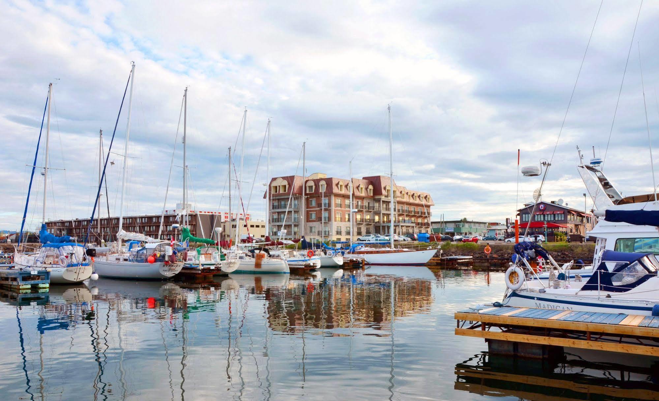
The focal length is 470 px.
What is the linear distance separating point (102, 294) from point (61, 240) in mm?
9377

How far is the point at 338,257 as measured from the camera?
1898 inches

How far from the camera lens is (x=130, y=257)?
3503 centimetres

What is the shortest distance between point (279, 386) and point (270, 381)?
44 cm

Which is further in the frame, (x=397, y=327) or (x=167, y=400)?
(x=397, y=327)

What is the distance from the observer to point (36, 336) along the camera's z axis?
1448cm

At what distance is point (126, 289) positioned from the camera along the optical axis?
2850 cm

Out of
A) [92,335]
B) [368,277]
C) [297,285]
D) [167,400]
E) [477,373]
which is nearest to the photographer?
[167,400]

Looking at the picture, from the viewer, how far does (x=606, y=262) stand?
1240 cm

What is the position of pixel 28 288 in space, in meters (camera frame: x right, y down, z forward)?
(-17.53, 5.13, 27.41)

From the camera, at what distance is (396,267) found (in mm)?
50250

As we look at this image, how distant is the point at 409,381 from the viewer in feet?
32.2

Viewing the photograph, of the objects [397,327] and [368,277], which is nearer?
[397,327]

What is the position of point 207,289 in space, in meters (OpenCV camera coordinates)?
(-7.33, 5.37, 28.38)

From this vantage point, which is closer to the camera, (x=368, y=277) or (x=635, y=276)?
(x=635, y=276)

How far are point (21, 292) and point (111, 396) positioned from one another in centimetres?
2210

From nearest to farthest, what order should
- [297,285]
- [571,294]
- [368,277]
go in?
[571,294]
[297,285]
[368,277]

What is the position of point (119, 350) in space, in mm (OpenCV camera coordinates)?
(-5564, 3979, 12484)

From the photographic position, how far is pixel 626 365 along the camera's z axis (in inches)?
420

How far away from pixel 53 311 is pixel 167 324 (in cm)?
676

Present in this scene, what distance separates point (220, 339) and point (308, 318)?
4.63 metres

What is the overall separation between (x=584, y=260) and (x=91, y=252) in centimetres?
4249

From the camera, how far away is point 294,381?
9867 millimetres
